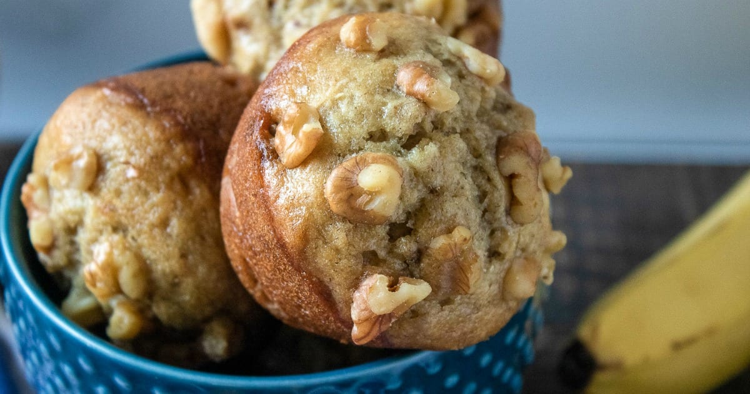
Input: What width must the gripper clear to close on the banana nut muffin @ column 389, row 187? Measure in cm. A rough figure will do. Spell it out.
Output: Seven centimetres.
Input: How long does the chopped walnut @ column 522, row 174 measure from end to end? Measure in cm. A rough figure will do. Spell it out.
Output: Two centimetres.
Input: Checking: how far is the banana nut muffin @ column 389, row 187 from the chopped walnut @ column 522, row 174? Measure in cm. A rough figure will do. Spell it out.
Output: Three centimetres.
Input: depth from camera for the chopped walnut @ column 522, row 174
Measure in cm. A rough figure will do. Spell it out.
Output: Twenty-three centimetres.
